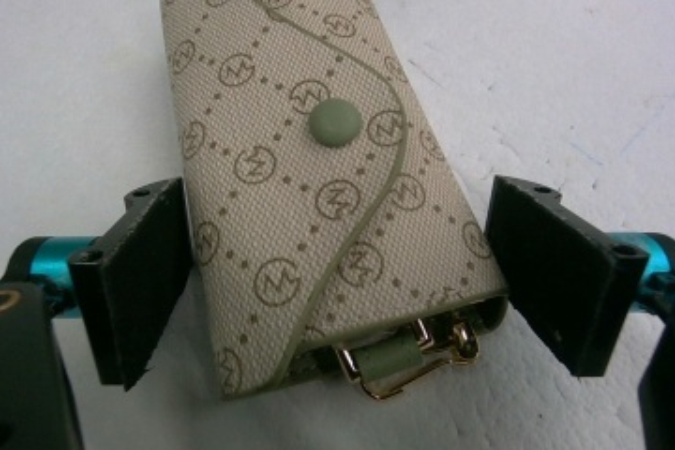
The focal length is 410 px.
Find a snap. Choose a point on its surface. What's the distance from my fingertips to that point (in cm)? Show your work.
Where the fingertips would meet: pixel (335, 248), depth ≈ 11.2 cm
Snap: pixel (336, 124), depth ≈ 7.5 cm
Ahead = object depth − fingertip depth = 7.5 − 11.2 = -3.7 cm
Right of the fingertips ≈ -0.3 cm
Down from the fingertips ≈ -2.5 cm
Total distance = √(ahead² + right² + down²) = √((-3.7)² + (-0.3)² + (-2.5)²) = 4.5 cm
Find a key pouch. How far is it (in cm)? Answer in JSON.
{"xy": [319, 188], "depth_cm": 7.3}
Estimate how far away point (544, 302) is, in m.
0.074
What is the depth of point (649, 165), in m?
0.118
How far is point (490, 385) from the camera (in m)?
0.089
